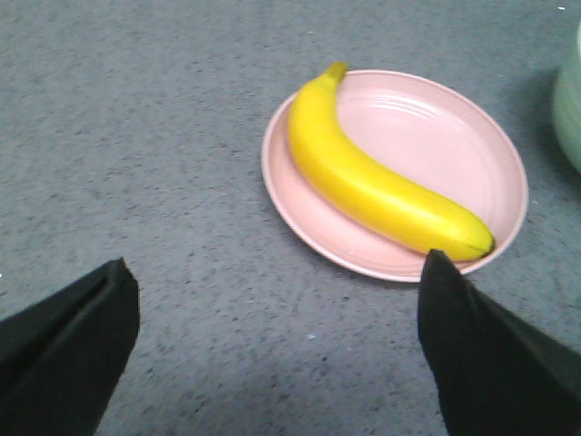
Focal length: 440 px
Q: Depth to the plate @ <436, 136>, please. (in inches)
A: around 14.9 in
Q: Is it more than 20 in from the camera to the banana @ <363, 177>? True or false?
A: false
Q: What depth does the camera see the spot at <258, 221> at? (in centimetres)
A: around 32.3 cm
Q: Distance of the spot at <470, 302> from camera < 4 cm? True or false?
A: false
